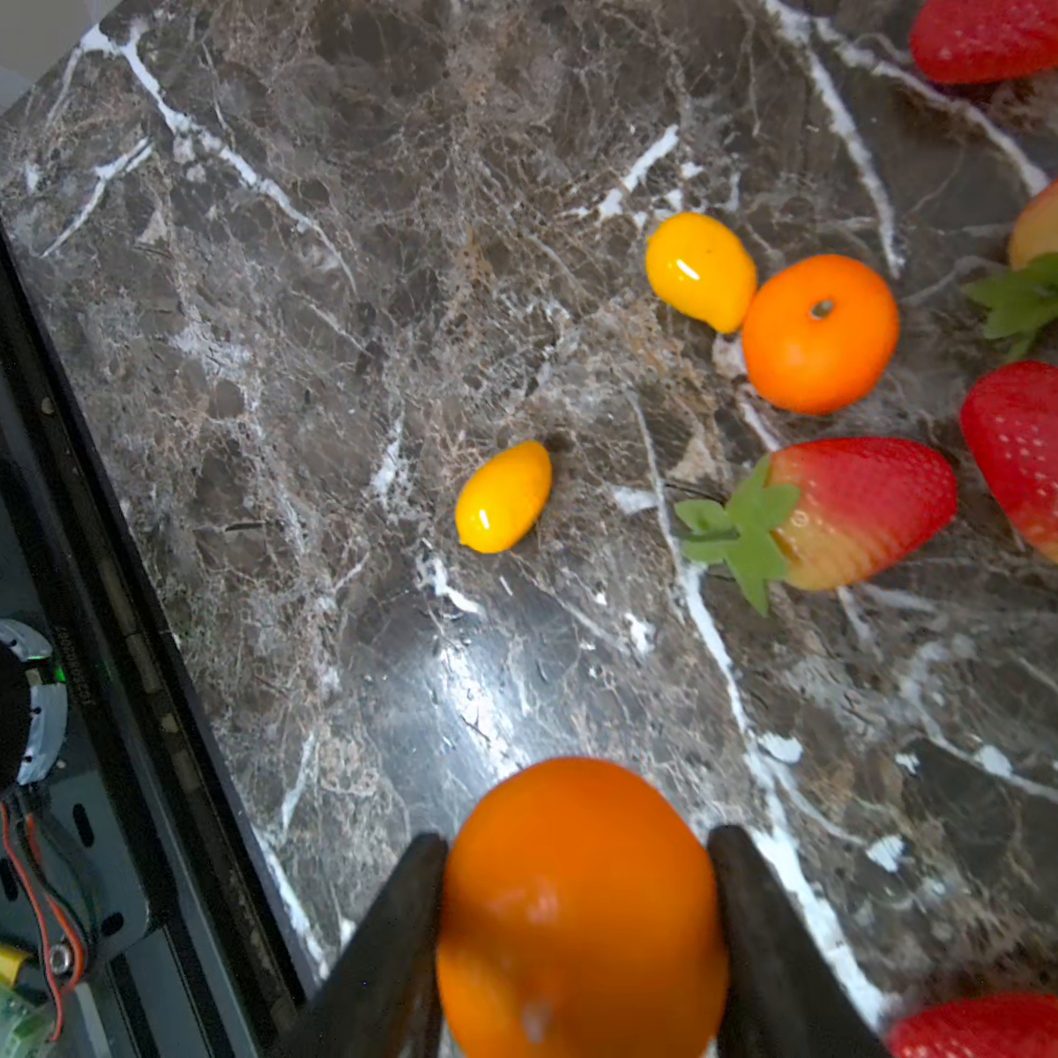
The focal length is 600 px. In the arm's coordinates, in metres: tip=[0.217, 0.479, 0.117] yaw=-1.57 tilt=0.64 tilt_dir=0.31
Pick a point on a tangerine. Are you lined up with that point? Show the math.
Tangerine: pixel (578, 915)
Where the gripper would land if lowered straight down: (574, 861)
Gap right in the image ~ 0.006 m
Gap up in the image ~ 0.003 m
Image right, in the arm's axes = (cos(yaw), sin(yaw)) = (cos(-1.57), sin(-1.57)) = (0.001, -1.000)
Image up, in the arm's axes = (-sin(yaw), cos(yaw)) = (1.000, 0.001)
Move = gap right * image right + gap up * image up = 0.006 * (0.001, -1.000) + 0.003 * (1.000, 0.001) = (0.003, -0.006) m
Goal = tip + move = (0.217, 0.479) + (0.003, -0.006) = (0.220, 0.473) m
Length of the move = sqrt(0.003**2 + (-0.006)**2) = 0.007 m
Lined up (within 0.02 m)? 0.007 < 0.02, so yes
